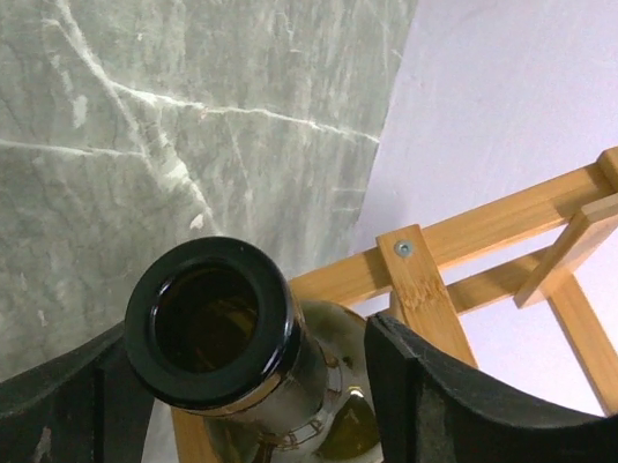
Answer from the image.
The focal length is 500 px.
1. Please find the distance between the dark green bottle and the gripper's fingertips. Measure in centimetres. Tell me briefly.
Straight-line range from the fingertips to the dark green bottle: 6.9 cm.
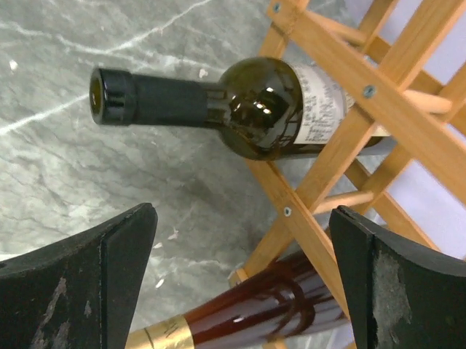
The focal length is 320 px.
2. Please find the distance between the black cap at (x=113, y=96) and the gripper's fingertips. Measure in centimetres. Tell me briefly.
Straight-line range from the fingertips to the black cap at (x=113, y=96): 8.5 cm.
